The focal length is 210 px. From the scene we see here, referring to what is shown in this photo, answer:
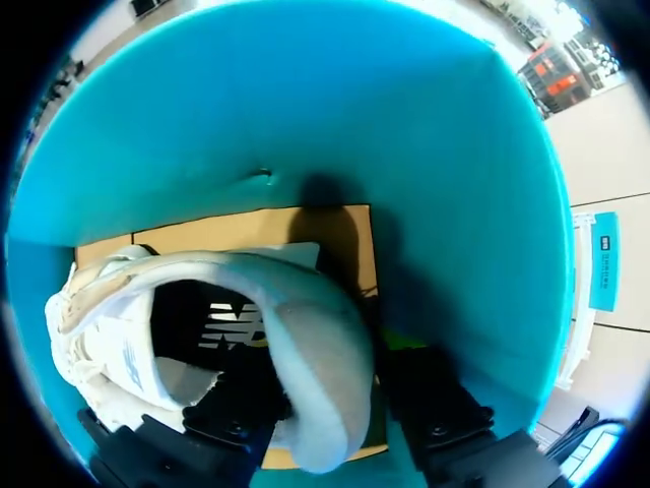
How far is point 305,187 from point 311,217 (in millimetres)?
37

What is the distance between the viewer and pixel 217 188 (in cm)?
9.8

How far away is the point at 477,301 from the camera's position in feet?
0.200

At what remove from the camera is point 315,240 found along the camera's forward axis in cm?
15.3

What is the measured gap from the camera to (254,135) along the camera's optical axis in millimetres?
65

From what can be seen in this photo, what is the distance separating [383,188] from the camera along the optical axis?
126 millimetres

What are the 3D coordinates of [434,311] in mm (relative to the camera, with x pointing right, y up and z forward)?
(44, -28, 89)

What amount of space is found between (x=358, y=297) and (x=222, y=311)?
0.317 feet

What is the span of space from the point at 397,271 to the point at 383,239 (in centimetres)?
2.7

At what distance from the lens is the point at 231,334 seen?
10.2cm

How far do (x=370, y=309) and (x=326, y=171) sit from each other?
0.107 metres

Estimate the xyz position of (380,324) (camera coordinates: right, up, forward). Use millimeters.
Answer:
(32, -59, 160)

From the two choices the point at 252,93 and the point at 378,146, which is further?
the point at 378,146

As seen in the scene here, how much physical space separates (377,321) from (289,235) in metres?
0.094

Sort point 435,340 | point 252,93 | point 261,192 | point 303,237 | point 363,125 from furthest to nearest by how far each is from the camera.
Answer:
point 303,237 > point 261,192 > point 435,340 > point 363,125 > point 252,93

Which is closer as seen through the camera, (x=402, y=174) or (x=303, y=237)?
(x=402, y=174)

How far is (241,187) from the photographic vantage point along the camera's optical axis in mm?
104

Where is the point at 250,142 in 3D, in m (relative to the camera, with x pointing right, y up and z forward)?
(-0.034, 0.040, 0.069)

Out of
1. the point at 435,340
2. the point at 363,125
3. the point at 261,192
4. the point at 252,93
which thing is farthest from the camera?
the point at 261,192

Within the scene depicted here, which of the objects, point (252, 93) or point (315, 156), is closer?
point (252, 93)

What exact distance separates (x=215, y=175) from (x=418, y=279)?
11.2 centimetres

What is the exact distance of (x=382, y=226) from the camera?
140mm

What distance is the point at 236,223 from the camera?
0.143m
